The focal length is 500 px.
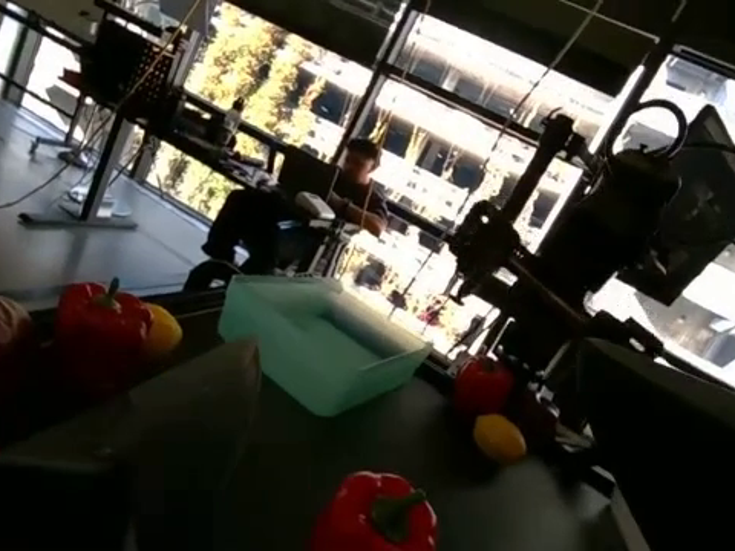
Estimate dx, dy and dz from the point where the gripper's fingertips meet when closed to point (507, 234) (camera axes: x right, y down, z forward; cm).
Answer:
(10.6, -5.4, 30.2)

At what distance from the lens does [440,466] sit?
51.2 centimetres

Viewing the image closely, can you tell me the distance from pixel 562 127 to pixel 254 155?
1.89m

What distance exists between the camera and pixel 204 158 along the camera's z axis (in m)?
2.21

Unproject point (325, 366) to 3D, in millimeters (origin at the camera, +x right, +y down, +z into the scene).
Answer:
(-41, 88, 480)

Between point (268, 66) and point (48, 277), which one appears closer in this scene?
point (48, 277)

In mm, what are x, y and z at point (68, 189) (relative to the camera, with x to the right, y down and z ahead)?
(-1733, -500, 2840)

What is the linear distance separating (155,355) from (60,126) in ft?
11.95

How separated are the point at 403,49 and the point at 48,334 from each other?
10.470ft

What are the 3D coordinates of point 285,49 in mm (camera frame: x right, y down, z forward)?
(-554, -1523, 3340)

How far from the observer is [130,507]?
0.219ft

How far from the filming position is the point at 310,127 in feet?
10.99

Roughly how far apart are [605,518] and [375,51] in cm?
314.7

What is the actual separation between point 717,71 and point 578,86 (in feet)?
2.26

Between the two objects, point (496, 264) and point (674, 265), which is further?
point (674, 265)

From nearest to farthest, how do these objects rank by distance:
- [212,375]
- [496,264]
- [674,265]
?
[212,375] → [496,264] → [674,265]

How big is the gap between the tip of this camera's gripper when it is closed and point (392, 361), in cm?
45.5

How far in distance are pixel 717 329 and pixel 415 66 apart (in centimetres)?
238.2

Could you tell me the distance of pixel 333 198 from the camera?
2306 millimetres

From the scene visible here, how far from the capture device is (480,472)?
1.776 feet

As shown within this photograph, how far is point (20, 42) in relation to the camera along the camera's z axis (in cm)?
334.0

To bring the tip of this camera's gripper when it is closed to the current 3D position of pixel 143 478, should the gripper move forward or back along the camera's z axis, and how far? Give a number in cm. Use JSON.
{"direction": "back", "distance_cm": 4.1}

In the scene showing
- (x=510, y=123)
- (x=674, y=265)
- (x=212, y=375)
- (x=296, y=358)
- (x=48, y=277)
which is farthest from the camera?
(x=510, y=123)

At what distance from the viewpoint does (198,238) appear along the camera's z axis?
10.826ft

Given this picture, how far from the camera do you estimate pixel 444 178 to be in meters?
3.13

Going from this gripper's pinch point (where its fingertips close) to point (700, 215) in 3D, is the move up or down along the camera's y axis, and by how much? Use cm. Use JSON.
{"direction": "up", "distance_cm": 15.9}
